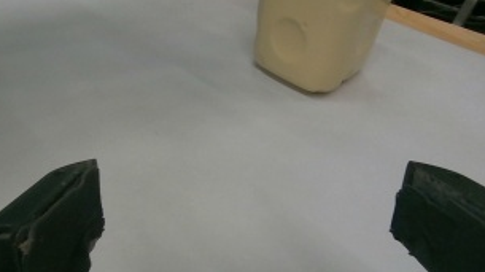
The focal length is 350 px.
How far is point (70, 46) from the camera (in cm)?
32.3
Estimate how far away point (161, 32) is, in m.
0.346
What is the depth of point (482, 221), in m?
0.063
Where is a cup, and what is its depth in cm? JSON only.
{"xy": [320, 23], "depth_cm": 23.6}
